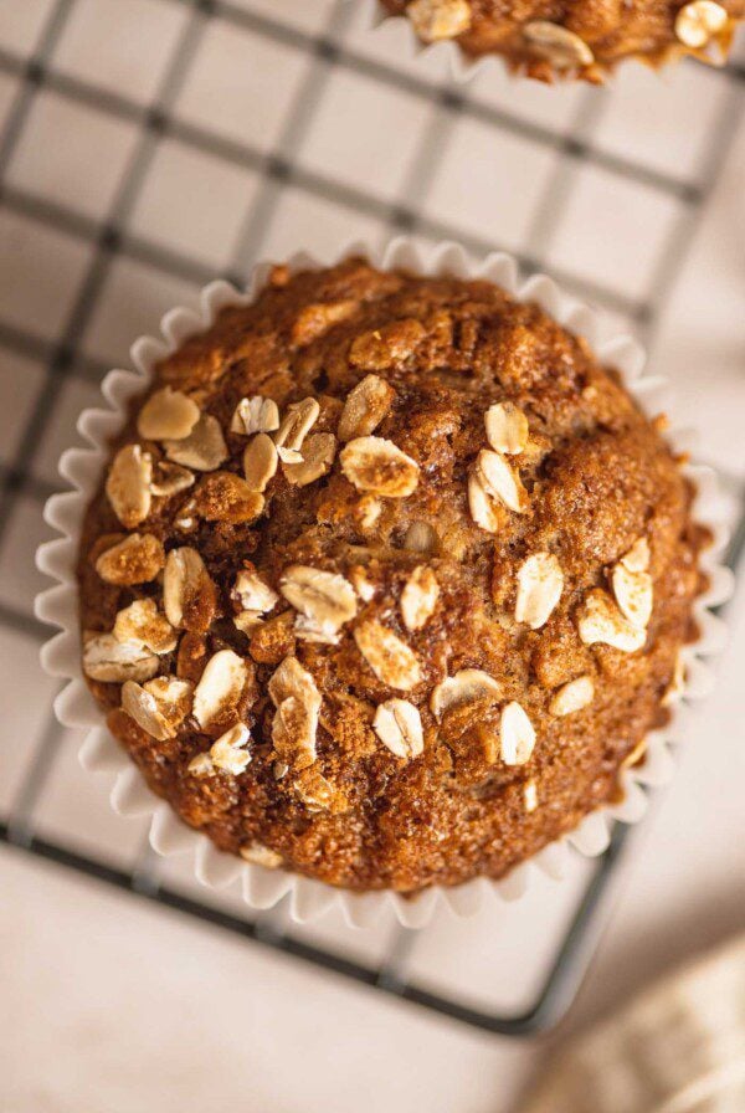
> Could you tell me whether the oatmeal muffin at (386, 581) would fit into a gap 14 centimeters wide?
1. No
2. Yes
2. Yes
> For a two-finger grasp, how wide is the white paper liner at (126, 769)?
1. 7.6 centimeters
2. 5.1 centimeters
1. 7.6 centimeters
> How far off is the oatmeal muffin at (386, 581) from the white paper liner at (126, 769)?
1. 2.8 centimeters
2. 4.2 centimeters
2. 4.2 centimeters
